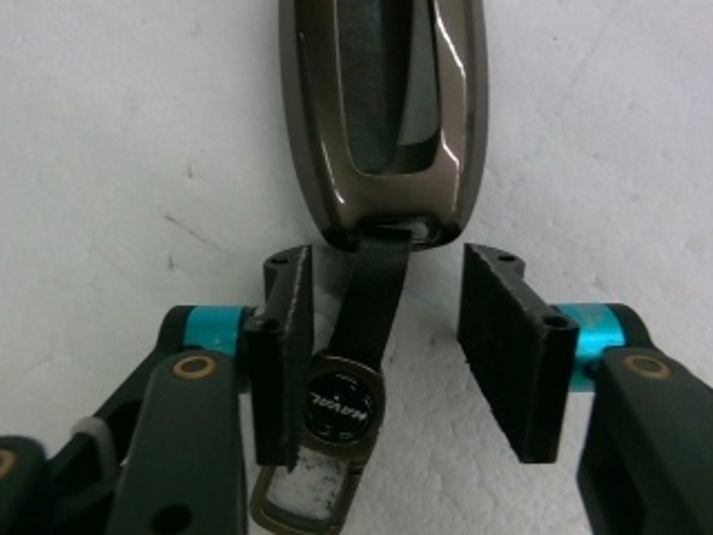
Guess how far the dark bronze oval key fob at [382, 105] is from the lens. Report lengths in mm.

~97 mm

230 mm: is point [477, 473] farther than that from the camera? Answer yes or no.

No

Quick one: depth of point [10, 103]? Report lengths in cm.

~10.8 cm

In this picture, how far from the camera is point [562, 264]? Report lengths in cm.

~11.4 cm

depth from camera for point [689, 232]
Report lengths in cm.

~11.6 cm

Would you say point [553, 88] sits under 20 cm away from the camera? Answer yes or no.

Yes

